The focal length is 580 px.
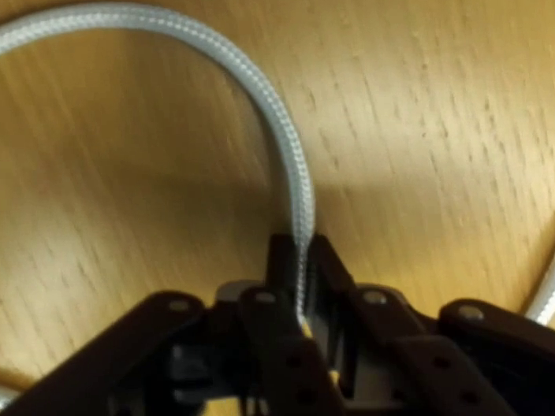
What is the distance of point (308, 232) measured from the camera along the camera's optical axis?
0.554ft

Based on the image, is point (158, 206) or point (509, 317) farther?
point (158, 206)

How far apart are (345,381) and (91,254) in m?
0.077

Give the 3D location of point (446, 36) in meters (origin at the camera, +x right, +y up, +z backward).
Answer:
(0.044, 0.046, -0.161)

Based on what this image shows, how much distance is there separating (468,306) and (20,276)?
0.116 m

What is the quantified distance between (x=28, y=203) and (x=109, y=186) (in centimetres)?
2.3

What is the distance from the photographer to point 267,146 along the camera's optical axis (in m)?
0.161

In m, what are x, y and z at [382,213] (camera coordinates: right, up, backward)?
(0.030, -0.001, -0.174)

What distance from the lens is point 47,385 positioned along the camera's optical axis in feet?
0.305

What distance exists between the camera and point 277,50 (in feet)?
0.502

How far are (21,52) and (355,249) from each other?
108mm

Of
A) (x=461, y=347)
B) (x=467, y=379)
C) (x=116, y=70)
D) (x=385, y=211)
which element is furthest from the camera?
(x=385, y=211)

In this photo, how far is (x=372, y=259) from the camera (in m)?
0.178

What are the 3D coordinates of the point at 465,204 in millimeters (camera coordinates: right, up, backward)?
(54, 1, -179)

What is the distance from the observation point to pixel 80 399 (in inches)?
3.57

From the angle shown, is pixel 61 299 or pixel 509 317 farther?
pixel 61 299

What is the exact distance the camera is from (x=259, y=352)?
10.3cm

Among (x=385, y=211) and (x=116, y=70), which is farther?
(x=385, y=211)

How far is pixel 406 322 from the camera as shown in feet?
0.407

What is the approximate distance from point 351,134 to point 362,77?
16 millimetres

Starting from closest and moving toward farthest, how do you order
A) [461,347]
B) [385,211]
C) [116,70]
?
[461,347] < [116,70] < [385,211]

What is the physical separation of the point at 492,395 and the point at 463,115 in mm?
94

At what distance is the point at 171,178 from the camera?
0.520 feet
